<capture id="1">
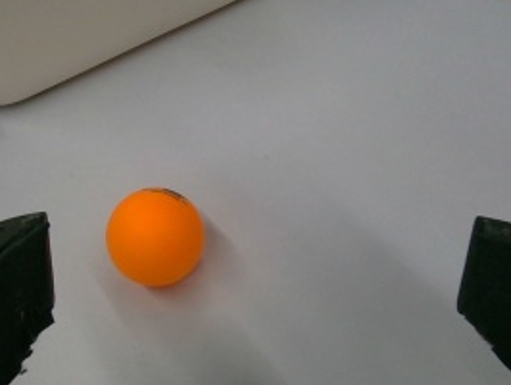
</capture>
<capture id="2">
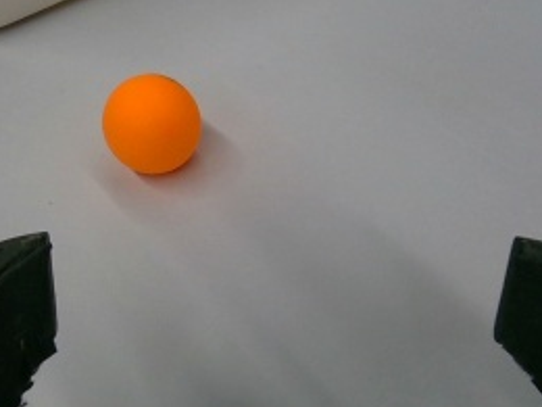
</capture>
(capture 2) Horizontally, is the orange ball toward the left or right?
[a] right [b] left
[b] left
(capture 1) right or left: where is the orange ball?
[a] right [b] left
[b] left
